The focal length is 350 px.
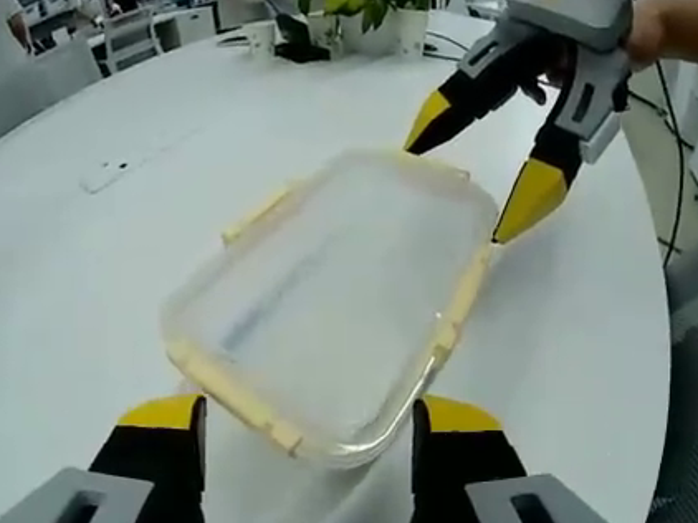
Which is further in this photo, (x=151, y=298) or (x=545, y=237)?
(x=545, y=237)

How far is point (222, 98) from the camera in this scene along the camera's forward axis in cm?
47.9

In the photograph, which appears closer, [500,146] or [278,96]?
[500,146]

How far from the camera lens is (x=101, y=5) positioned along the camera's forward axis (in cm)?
255.9

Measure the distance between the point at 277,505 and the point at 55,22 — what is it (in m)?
5.784

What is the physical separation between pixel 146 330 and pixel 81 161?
0.333 m

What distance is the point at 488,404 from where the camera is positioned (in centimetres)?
18.0

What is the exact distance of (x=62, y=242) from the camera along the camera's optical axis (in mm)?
254

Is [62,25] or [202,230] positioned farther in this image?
[62,25]

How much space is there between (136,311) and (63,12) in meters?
5.612

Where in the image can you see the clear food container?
(325,300)

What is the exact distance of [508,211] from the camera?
161 millimetres

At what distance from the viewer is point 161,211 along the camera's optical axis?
0.940 feet

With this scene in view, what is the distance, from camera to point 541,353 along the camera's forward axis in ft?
0.660

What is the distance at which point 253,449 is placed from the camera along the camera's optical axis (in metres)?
0.159

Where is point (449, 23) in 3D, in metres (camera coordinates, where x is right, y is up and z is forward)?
(0.415, 0.896, 1.085)

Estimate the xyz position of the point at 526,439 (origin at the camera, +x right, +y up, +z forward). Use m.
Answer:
(0.104, -0.102, 0.163)

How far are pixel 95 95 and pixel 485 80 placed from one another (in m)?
0.820
